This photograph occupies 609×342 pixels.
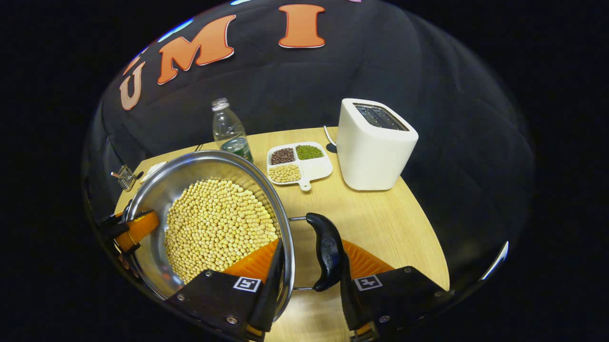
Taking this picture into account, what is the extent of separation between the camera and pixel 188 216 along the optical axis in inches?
6.75

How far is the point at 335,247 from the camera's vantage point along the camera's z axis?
10.3cm

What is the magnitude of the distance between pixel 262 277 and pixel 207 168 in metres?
0.186

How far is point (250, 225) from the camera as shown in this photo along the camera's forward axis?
0.548 ft

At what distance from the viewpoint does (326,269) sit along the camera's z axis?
0.304 ft

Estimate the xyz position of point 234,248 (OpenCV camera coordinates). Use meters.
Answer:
(-0.086, 0.101, 0.150)

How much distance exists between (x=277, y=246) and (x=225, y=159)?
0.135m

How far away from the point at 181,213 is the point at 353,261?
0.240 m

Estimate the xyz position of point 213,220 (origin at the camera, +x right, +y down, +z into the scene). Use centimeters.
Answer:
(-12.5, 7.0, 17.2)

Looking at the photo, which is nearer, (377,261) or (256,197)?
(377,261)

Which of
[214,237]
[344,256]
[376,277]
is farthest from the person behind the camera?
[214,237]

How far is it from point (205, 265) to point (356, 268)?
174 mm

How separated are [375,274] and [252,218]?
15.2cm

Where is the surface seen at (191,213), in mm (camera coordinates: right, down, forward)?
(-172, 65, 175)

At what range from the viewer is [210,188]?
7.95 inches

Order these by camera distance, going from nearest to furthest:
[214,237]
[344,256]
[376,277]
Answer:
[376,277] < [344,256] < [214,237]

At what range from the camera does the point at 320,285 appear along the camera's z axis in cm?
8.6

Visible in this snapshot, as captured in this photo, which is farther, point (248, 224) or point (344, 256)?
point (248, 224)

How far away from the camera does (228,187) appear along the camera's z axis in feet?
0.666

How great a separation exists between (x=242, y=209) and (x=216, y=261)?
89 mm

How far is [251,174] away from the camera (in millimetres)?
159

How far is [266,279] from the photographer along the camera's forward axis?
70 millimetres

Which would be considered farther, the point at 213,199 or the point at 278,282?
the point at 213,199
